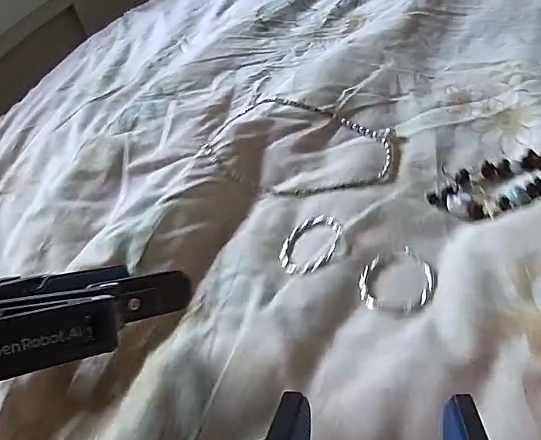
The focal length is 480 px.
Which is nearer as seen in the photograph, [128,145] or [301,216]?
[301,216]

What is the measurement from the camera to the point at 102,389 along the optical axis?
0.864ft

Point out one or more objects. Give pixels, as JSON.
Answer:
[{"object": "twisted silver bangle", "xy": [314, 243]}, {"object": "dark beaded bracelet", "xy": [500, 187]}, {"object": "plain silver ring bangle", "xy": [398, 281]}, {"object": "silver chain necklace", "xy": [366, 131]}]

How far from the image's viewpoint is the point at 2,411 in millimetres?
244

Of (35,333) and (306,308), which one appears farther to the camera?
(306,308)

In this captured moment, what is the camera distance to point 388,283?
24.5 centimetres

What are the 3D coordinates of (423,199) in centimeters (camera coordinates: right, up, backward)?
(9.1, 1.3, -27.6)

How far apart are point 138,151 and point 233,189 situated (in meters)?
0.131

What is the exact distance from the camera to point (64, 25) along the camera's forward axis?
144.0 cm

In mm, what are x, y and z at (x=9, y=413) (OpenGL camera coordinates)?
(-167, -108, -245)

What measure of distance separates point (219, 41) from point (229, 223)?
292 millimetres

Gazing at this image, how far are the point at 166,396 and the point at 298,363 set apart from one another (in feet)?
0.247

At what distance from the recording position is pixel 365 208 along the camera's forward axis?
28.4 cm

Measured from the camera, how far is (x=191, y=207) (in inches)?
12.81

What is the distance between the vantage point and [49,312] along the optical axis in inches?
5.55

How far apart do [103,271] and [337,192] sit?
151 millimetres

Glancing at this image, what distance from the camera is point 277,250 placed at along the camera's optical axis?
0.289 m

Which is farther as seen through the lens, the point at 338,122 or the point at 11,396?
the point at 338,122
